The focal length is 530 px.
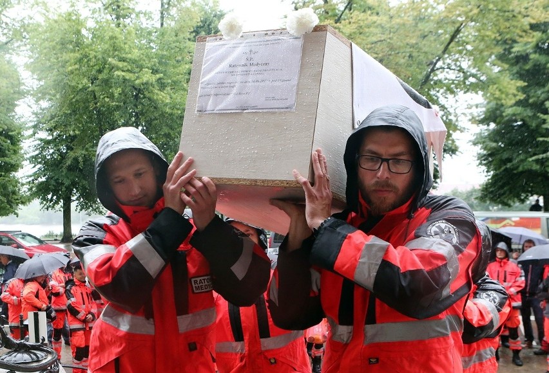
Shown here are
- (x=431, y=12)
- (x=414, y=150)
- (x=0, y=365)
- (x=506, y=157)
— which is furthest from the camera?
(x=506, y=157)

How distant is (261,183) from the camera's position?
6.81ft

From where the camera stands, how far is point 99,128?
42.4ft

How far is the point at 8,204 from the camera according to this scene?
17391mm

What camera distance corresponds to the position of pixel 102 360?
236 cm

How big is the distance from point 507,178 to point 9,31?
53.1ft

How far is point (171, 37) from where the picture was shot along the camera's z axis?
13289mm

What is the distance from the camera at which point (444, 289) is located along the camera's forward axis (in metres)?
1.92

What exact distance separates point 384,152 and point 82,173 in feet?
54.8

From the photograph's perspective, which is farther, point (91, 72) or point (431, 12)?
point (91, 72)

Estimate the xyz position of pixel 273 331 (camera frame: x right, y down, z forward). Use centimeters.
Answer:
(-1, 99, 364)

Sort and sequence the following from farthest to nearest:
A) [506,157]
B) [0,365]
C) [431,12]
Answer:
[506,157] > [431,12] > [0,365]

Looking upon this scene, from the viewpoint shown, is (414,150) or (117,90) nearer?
(414,150)

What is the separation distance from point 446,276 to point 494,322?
1.55 metres

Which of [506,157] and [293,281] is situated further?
[506,157]

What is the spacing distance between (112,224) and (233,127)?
856 millimetres

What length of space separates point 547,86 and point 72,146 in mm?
14038

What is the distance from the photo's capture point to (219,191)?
237cm

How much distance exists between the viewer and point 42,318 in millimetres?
4145

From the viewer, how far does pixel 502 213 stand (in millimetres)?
13750

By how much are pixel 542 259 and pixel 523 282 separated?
0.53 meters

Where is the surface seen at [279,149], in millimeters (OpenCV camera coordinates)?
(21, -144, 2066)

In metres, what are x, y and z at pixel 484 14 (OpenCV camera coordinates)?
(3.65, -3.00, 9.30)
